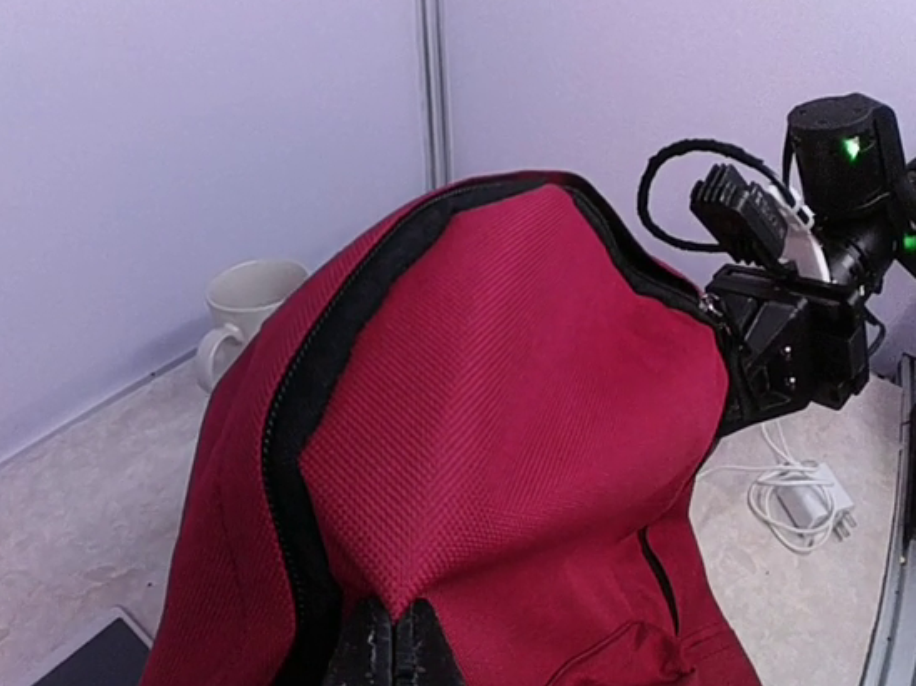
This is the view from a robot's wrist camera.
need the TCP aimed at the black zipper track at (301, 431), camera frame up or down?
A) up
B) down
A) up

Left or right of the gripper: the black zipper track at (301, 431)?
A) left
B) right
A) left

Tool tip moves 4 centimetres along its heading. Still short of the black zipper track at (301, 431) afterwards?
A) No
B) Yes
A) No

